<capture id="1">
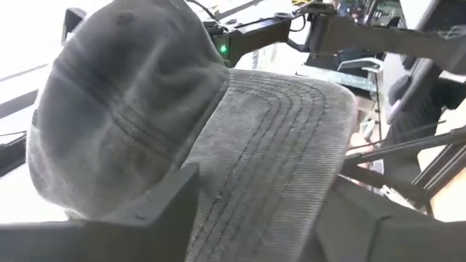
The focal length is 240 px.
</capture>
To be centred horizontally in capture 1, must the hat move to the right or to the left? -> Right
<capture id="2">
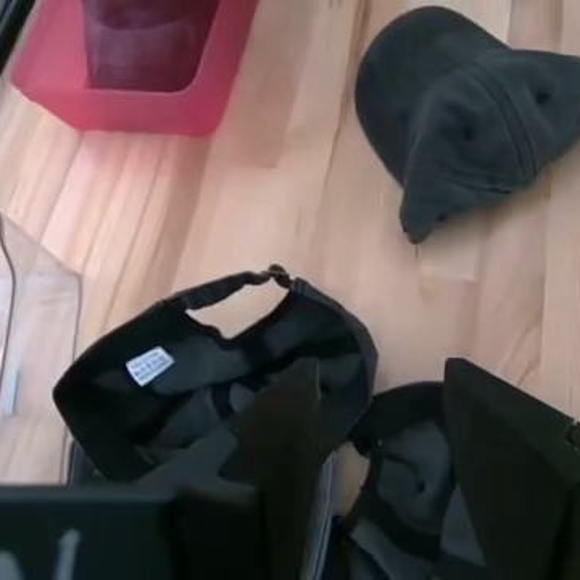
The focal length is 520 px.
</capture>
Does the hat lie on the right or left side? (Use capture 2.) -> Right
